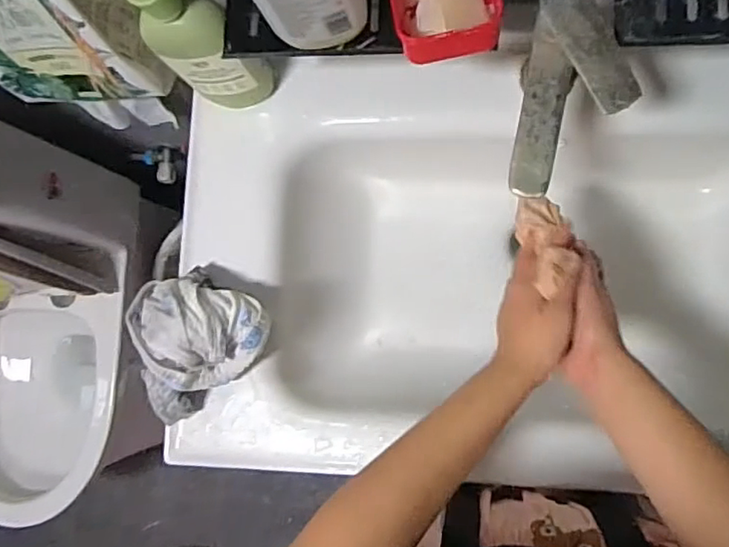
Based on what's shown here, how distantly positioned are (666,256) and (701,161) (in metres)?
0.119

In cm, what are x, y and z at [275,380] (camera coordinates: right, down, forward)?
(-9.9, 12.2, 66.6)

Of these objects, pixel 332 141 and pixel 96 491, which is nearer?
pixel 332 141

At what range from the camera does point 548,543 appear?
0.467 meters

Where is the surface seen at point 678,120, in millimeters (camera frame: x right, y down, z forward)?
(371, -180, 657)

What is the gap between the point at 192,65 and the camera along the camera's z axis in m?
0.589

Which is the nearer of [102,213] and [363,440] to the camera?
[363,440]

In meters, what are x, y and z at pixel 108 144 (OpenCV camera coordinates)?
(-0.458, -0.232, 1.090)

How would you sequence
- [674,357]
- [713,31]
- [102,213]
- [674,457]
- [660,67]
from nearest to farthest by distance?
[674,457] < [713,31] < [660,67] < [674,357] < [102,213]

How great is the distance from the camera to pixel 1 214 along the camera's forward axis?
0.885 metres

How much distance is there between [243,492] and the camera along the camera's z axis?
161.9cm

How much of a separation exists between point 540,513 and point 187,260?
0.458 m

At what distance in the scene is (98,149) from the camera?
1074 millimetres

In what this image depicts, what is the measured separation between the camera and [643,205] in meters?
0.697

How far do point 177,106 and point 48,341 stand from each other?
78.4 centimetres

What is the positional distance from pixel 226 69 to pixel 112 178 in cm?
60.2

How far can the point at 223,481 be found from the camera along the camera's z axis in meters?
1.611

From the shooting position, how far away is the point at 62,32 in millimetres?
612

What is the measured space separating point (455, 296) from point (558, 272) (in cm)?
31.4

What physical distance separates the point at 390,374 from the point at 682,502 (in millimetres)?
403

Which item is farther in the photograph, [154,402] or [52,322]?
[52,322]

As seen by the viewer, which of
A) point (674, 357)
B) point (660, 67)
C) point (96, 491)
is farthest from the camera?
point (96, 491)

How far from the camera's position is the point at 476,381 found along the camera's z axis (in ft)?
1.503
